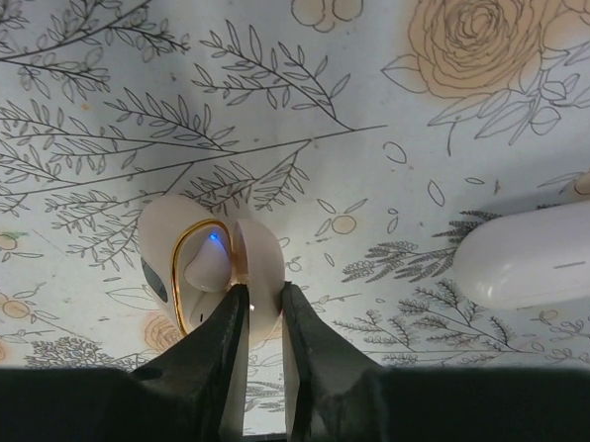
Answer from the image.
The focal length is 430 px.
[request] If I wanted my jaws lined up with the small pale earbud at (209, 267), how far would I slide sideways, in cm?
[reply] Just about 2 cm to the left.
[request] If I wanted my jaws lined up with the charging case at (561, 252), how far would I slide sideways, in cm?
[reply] Just about 10 cm to the right.
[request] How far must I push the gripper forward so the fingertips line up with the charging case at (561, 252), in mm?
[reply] Approx. 9 mm.
